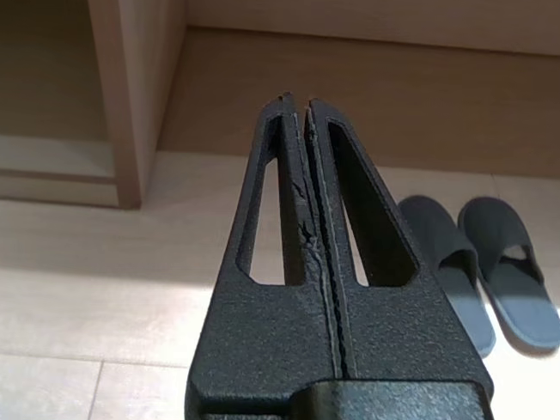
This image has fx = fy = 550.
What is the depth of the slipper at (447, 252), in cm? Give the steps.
Actual size ~ 22.6 cm
Endpoints: (413, 197), (492, 326)
Apparent size = sqrt((492 - 413)**2 + (326 - 197)**2) = 151 px
Depth = focal length * actual size / apparent size = 550 * 22.6 / 151 = 82.3 cm
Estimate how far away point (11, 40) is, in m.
1.075
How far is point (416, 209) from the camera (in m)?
0.899
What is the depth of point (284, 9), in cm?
122.9
